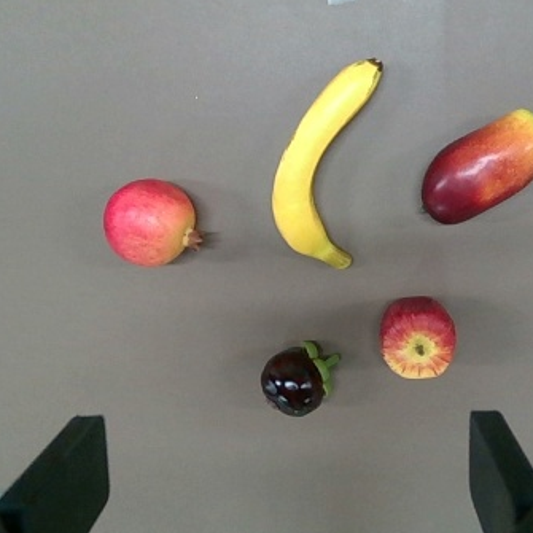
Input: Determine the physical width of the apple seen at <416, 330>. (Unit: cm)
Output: approximately 6.4 cm
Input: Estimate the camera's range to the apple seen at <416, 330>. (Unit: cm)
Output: approximately 52.5 cm
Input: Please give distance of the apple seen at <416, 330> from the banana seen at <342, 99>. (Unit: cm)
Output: approximately 20.5 cm
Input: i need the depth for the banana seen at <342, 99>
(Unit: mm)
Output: approximately 521 mm
